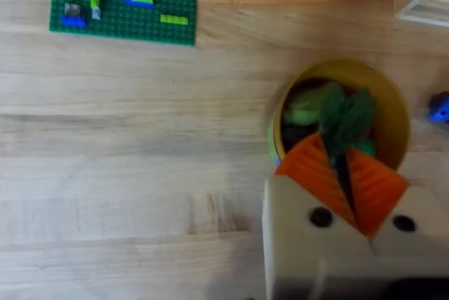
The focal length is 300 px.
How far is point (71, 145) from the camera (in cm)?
34.8
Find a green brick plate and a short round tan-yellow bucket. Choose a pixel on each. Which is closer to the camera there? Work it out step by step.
Green brick plate: at (123, 19), depth: about 37.7 cm
Short round tan-yellow bucket: at (387, 99), depth: about 32.7 cm
Compare the depths: 32.7 < 37.7
Answer: short round tan-yellow bucket
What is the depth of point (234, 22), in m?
0.410
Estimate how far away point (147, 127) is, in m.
0.367
